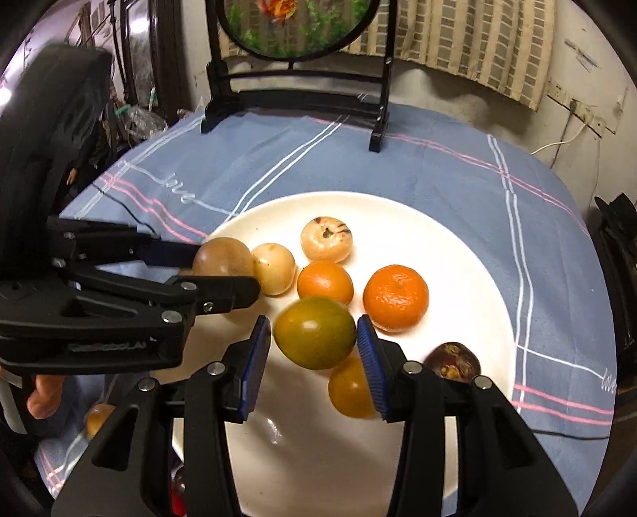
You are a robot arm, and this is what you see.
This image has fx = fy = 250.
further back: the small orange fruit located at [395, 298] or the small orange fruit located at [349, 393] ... the small orange fruit located at [395, 298]
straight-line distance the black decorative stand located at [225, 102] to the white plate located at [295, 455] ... 578 mm
